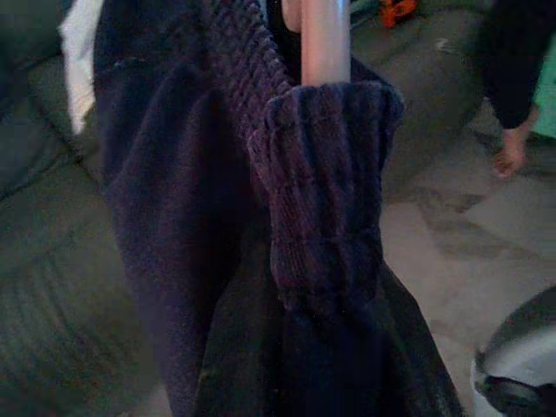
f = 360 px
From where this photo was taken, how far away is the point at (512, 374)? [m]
The camera sees the point at (512, 374) at a depth of 0.390 m.
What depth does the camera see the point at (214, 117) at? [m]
In this image, the depth of the point at (214, 117) is roughly 0.106 m.
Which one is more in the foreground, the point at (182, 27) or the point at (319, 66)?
Out of the point at (182, 27) and the point at (319, 66), closest to the camera is the point at (319, 66).
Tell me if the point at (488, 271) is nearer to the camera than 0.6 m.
No
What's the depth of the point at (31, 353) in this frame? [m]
The point at (31, 353) has a depth from the camera of 0.472 m.
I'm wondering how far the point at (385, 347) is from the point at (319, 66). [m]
From the point at (319, 66) to the point at (385, 347) it is 0.051 m.
